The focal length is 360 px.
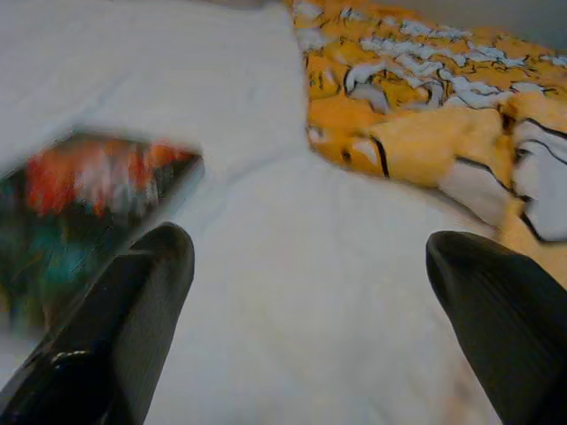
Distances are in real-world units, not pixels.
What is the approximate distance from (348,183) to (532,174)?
0.16 metres

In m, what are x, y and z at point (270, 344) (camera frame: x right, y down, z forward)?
(-0.008, 0.084, 0.228)

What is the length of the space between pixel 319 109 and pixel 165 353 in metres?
0.43

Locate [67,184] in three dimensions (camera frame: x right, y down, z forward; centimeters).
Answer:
(-17.7, -2.2, 29.4)

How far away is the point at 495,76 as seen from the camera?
0.69 m

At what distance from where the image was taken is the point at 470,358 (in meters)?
0.08

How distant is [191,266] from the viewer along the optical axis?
0.10 m

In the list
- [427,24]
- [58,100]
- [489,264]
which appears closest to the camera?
[489,264]

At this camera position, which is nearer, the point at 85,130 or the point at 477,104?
the point at 85,130

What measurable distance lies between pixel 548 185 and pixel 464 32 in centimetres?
92.1

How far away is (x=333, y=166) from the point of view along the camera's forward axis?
386mm

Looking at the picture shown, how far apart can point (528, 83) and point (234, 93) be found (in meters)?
0.56

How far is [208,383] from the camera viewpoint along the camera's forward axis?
0.684 ft

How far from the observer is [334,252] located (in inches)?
11.38

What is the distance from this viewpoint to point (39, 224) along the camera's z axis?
0.860ft

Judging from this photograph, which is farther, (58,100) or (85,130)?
(58,100)

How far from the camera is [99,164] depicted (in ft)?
1.05

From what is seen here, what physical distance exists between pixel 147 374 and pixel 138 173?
27.3cm

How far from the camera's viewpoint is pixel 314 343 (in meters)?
0.23

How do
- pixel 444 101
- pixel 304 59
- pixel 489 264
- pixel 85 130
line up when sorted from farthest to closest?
1. pixel 304 59
2. pixel 444 101
3. pixel 85 130
4. pixel 489 264

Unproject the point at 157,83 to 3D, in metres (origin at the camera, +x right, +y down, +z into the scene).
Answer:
(-0.176, -0.179, 0.502)

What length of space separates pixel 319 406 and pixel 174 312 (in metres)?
0.16
